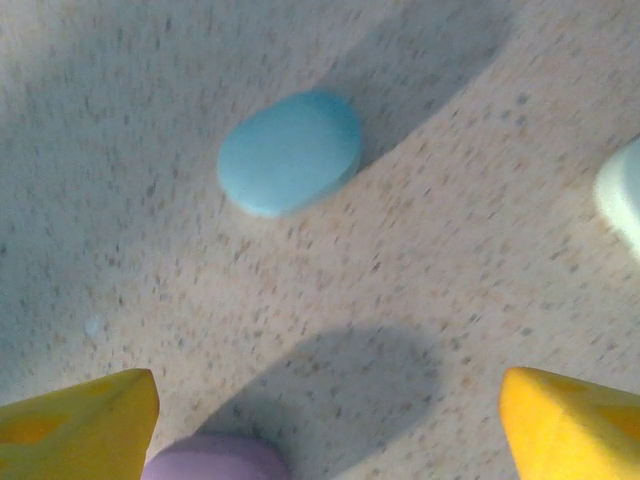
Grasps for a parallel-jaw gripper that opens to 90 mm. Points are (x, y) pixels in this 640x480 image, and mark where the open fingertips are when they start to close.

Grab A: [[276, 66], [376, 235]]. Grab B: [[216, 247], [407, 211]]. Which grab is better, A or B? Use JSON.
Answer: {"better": "A", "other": "slips"}

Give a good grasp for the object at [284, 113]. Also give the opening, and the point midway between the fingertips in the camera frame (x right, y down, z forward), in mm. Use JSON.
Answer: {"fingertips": [[265, 102], [329, 228]], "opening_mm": 64, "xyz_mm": [-11, -35, 169]}

